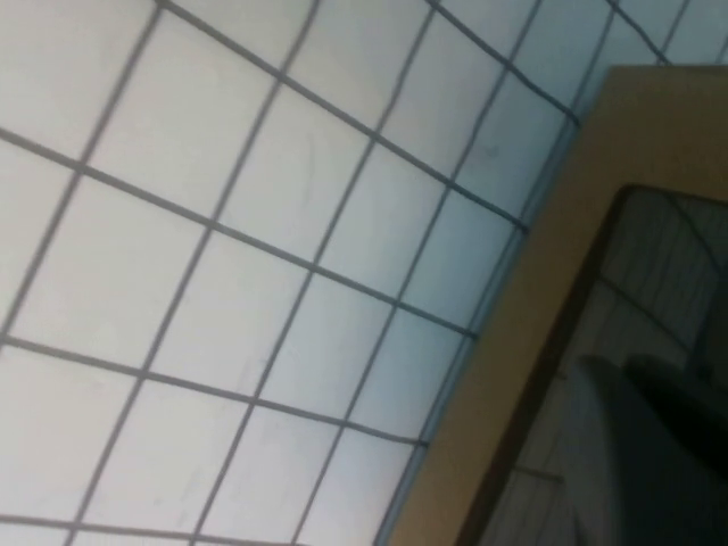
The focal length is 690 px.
In camera coordinates, the spot at pixel (44, 150) has a depth of one hundred eighty-four millimetres.
Looking through the camera, the spot at pixel (315, 307) is about two hundred forty-seven millimetres away.
From where the picture was taken, the spot at pixel (341, 90) is about two hundred thirty-three millimetres away.
The scene depth at the spot at pixel (387, 160) is two hundred fifty-one millimetres.
The spot at pixel (283, 228) is at a depth of two hundred thirty-two millimetres.
In the real scene, the spot at pixel (387, 160) and the spot at pixel (123, 218) are separated by ninety-seven millimetres, point to point.
